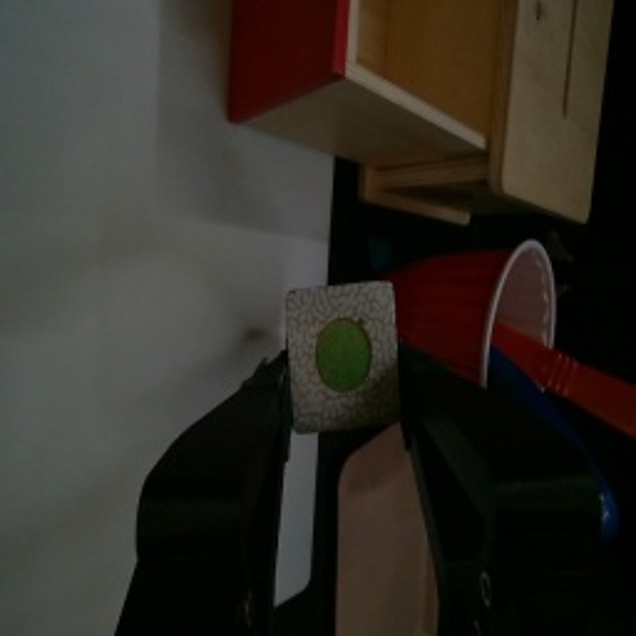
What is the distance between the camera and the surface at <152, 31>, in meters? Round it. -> Estimated at 0.18 m.
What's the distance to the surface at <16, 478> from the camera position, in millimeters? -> It's 164 mm away.
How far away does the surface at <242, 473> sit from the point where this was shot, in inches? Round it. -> Roughly 3 in from the viewpoint.
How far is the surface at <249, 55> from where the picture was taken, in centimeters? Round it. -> It's roughly 20 cm from the lens.
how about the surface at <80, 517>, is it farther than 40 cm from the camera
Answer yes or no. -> No.
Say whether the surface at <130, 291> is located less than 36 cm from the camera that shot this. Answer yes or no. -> Yes.
